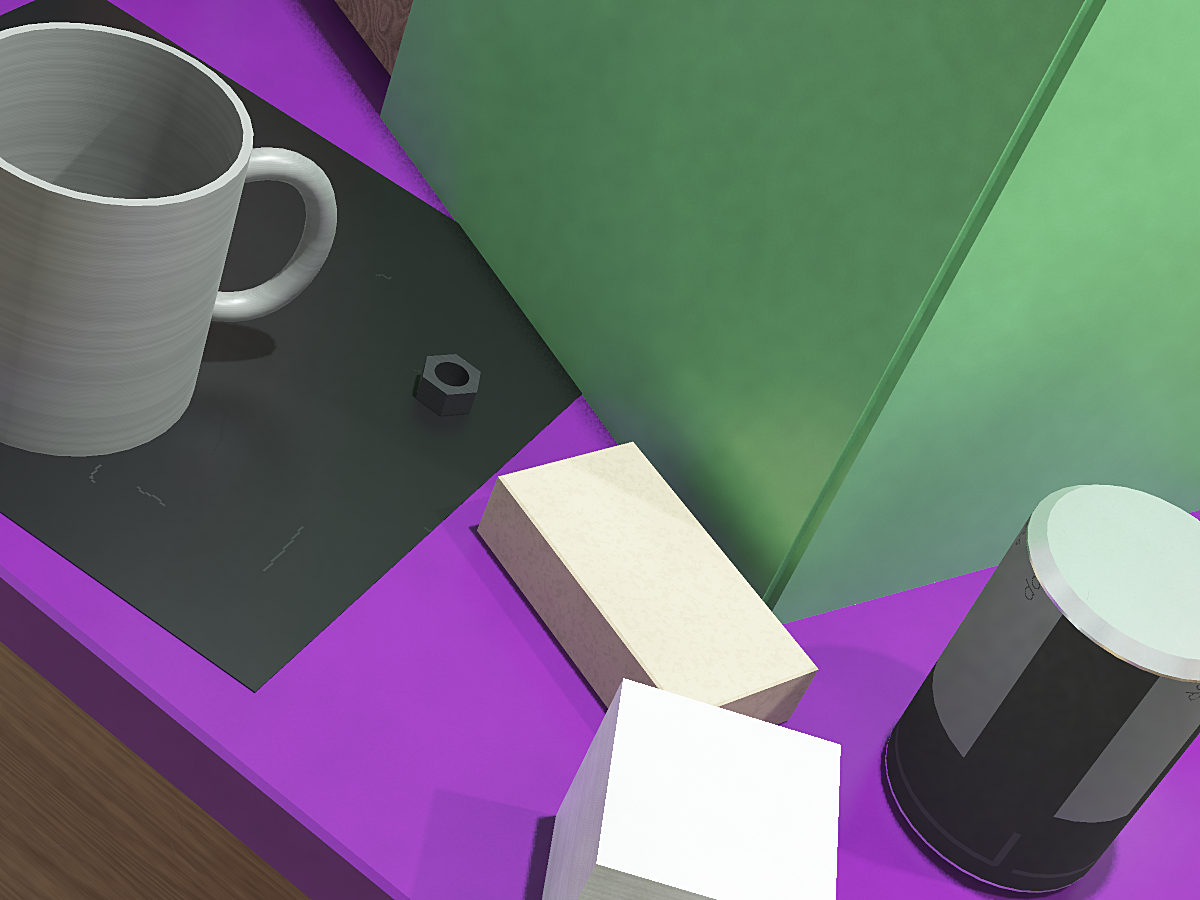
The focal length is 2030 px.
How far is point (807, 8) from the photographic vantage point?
597 mm

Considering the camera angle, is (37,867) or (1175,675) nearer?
(1175,675)

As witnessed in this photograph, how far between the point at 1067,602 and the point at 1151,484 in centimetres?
21.1

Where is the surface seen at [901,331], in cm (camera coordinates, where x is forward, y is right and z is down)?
(58.6, 8.7, -3.4)

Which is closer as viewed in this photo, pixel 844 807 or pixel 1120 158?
pixel 1120 158

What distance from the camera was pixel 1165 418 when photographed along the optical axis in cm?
71.3

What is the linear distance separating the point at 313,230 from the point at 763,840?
0.823 ft

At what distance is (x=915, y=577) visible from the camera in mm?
701

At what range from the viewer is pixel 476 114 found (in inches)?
29.66

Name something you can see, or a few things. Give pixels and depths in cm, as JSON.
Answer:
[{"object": "mug", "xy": [119, 263], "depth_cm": 57.8}, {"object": "can", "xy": [1058, 692], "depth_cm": 56.4}]

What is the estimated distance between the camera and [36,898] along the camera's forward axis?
119.8 centimetres

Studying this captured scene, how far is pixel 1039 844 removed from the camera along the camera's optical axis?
59.9 cm

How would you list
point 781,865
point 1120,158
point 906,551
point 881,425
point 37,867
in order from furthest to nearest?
point 37,867 → point 906,551 → point 881,425 → point 1120,158 → point 781,865

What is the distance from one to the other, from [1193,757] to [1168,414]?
0.119 m

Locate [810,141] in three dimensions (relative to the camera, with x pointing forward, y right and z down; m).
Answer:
(0.605, 0.063, -0.092)

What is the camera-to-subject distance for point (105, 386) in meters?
0.611

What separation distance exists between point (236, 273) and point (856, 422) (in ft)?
0.776

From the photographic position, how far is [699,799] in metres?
0.524
